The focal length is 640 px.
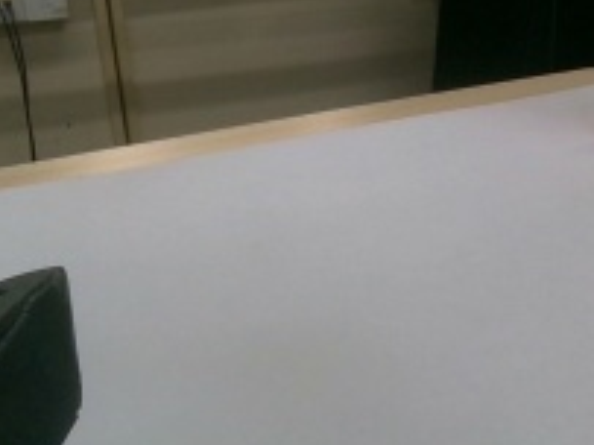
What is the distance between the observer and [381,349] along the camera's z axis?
0.254 m

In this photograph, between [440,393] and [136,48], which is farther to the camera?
[136,48]

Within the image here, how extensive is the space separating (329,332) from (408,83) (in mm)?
1752

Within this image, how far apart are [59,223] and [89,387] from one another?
0.138 metres

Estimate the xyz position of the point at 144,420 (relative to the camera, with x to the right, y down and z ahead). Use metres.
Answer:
(-0.054, 0.070, 0.222)

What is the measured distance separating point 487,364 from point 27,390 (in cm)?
20.2

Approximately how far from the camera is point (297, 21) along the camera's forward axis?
165.9cm

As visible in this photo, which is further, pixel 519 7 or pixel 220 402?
pixel 519 7

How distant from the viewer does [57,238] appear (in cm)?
33.7

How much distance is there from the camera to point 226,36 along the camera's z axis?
158.3cm

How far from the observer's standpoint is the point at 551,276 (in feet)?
0.990

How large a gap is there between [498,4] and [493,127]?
1.113 m

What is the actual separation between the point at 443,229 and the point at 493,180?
0.077 metres

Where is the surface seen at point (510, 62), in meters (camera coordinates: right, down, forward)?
(0.516, -0.384, 1.542)

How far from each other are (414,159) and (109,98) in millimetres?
1207

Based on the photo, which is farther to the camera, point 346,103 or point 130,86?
point 346,103

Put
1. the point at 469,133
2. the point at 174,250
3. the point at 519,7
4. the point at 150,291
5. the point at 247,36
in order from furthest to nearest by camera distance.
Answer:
1. the point at 247,36
2. the point at 519,7
3. the point at 469,133
4. the point at 174,250
5. the point at 150,291

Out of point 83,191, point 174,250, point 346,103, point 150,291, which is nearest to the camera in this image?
point 150,291

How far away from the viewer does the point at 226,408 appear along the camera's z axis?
226mm

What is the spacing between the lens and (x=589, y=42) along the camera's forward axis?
142.5 centimetres

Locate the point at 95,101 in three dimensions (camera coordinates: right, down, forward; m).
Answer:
(-0.464, -0.278, 1.478)

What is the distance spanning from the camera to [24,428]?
0.077 meters

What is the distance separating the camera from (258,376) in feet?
0.792
